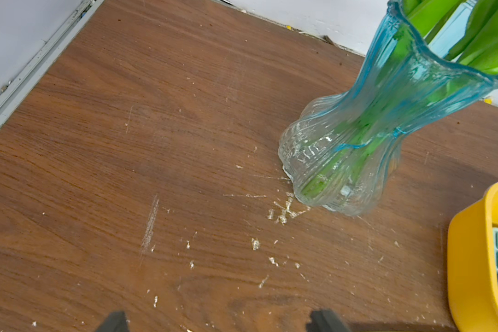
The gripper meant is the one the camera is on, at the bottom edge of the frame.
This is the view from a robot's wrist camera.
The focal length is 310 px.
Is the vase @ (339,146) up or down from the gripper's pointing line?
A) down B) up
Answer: A
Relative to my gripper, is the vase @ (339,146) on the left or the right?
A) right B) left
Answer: A
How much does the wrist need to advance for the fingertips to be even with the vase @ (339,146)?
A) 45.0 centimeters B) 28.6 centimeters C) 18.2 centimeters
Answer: C
